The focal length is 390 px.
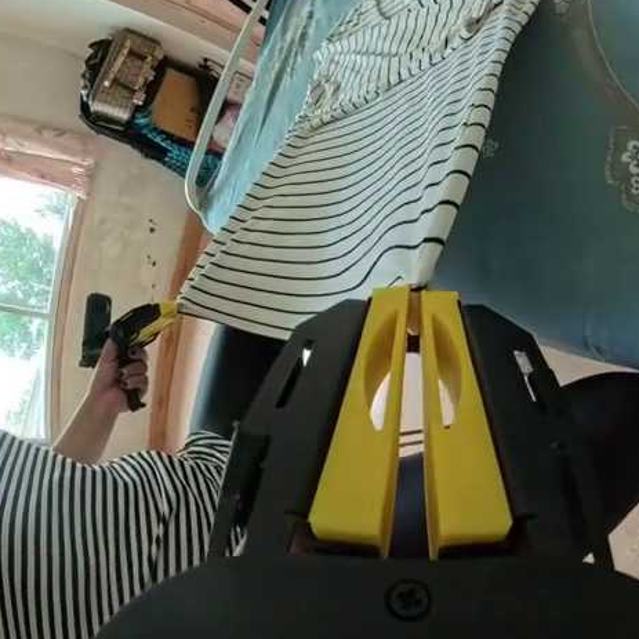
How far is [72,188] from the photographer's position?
10.378 feet

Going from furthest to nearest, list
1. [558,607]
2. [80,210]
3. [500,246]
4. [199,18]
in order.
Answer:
[80,210] > [199,18] > [500,246] > [558,607]

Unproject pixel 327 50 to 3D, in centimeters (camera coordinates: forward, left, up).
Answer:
(87.4, 1.2, 69.5)

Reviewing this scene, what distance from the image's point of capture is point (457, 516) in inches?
2.34

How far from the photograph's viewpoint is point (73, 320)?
3.602 m

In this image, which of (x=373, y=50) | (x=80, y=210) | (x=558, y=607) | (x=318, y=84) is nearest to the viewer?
(x=558, y=607)

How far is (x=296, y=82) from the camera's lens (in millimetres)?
1036

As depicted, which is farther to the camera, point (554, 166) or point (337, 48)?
point (337, 48)

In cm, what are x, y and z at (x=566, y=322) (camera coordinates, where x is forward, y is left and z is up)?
(33.4, -24.5, -0.5)

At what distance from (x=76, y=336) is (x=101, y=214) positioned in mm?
1194

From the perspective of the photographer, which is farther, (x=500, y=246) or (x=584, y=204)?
(x=500, y=246)

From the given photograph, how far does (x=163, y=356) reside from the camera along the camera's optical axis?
414.8 centimetres

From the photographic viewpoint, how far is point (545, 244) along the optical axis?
1.187 ft

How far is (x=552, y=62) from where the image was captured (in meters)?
0.371

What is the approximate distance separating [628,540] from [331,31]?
62.37 inches

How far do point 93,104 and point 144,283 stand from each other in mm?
1895

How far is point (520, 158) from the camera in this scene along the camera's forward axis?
402 millimetres

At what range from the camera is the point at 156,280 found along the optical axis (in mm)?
3921

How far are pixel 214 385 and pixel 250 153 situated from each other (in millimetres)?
784

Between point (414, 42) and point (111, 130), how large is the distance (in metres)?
2.944

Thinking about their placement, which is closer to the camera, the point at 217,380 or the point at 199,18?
the point at 217,380

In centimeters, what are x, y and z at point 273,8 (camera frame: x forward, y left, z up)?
(129.0, 25.6, 123.8)

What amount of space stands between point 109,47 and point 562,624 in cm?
338.3
